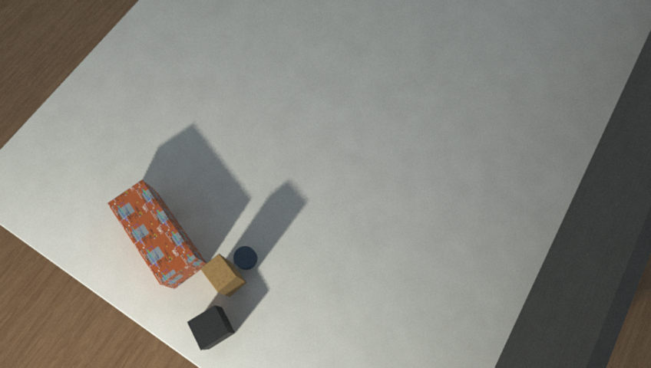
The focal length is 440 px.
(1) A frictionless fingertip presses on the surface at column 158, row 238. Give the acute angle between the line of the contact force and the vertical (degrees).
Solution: 0°.
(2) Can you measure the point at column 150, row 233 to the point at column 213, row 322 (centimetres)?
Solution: 20cm.
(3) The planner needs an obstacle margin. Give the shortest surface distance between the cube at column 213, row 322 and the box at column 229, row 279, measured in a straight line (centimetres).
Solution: 2cm.
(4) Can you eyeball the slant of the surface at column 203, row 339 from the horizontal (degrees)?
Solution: 0°.
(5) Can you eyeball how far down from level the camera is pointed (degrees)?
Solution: 71°.
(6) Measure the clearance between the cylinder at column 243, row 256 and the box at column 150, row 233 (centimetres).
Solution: 5cm.
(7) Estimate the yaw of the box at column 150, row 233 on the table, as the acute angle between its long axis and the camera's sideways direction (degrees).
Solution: 52°.
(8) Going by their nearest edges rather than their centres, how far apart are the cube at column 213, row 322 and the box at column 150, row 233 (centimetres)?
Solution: 8cm.
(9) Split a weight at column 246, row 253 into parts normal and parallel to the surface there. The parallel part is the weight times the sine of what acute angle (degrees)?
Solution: 0°.
